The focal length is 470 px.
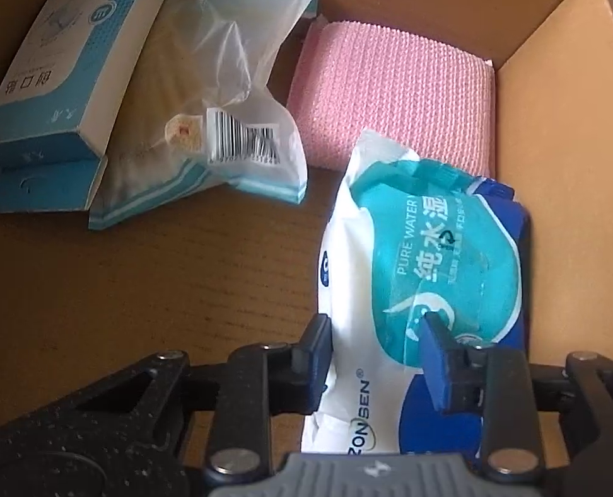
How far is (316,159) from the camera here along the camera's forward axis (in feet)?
0.687

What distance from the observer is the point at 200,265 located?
8.22 inches

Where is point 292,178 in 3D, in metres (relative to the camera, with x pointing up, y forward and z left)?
(0.027, 0.186, 0.006)

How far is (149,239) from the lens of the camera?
0.680 feet

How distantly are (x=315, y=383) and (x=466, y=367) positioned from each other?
0.114 ft

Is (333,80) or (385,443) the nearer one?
(385,443)

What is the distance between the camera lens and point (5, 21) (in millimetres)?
185

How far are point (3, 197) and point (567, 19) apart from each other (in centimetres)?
27.9

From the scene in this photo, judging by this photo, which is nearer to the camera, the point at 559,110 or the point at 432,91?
the point at 559,110

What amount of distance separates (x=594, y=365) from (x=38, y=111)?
0.690 feet

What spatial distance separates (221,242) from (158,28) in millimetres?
107

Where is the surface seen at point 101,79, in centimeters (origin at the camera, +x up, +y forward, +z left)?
(6.6, 17.1, 8.6)

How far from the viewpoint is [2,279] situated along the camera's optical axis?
0.185 m

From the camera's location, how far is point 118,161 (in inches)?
7.22

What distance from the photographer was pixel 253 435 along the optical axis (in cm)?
7.2

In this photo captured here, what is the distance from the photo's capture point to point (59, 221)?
20.0 centimetres

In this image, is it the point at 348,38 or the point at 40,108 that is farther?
the point at 348,38

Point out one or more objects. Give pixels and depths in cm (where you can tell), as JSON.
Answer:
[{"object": "blue carton", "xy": [75, 62], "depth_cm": 17.6}, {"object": "clear plastic bag", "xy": [220, 87]}]
